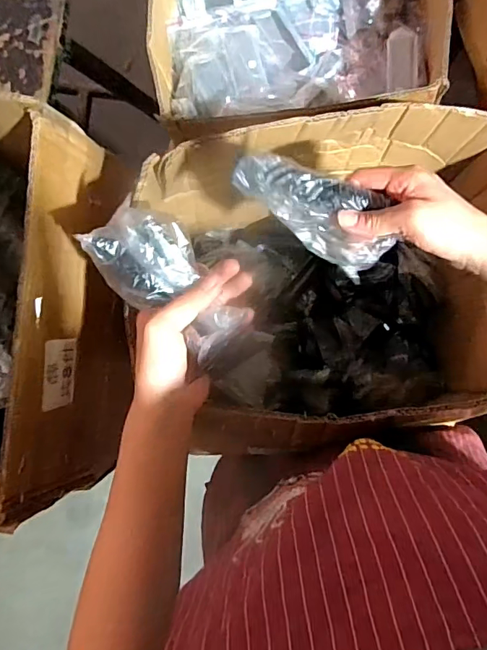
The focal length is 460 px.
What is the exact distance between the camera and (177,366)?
0.38 meters

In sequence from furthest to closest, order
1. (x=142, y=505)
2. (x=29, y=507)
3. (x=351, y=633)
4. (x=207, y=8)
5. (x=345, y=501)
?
(x=207, y=8)
(x=29, y=507)
(x=142, y=505)
(x=345, y=501)
(x=351, y=633)

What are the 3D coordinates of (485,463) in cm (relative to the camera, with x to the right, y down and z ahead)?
(25.5, 14.3, 46.1)

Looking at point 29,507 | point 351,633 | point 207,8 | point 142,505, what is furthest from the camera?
point 207,8

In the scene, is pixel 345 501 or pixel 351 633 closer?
pixel 351 633

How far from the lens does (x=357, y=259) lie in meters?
0.42

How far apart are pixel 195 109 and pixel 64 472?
460 millimetres

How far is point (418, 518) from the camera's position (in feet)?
0.85

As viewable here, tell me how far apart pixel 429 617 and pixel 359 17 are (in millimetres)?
718

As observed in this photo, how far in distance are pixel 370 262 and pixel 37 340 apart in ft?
1.02

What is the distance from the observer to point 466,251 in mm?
354

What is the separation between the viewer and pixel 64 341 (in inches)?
19.02

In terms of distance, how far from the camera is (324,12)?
2.116 feet

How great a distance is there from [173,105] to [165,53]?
0.10 metres

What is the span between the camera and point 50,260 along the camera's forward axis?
0.45 metres

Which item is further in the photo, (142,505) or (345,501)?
(142,505)

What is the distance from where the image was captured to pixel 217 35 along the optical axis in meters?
0.64

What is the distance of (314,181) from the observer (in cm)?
38.6

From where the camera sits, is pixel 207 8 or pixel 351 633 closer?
pixel 351 633

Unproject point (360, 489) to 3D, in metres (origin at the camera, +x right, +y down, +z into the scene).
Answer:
(0.079, 0.108, 0.299)

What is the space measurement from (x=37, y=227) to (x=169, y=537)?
29.6cm

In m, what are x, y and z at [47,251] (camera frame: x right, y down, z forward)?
(-0.178, -0.069, 0.444)

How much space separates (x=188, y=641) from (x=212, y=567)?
67 millimetres
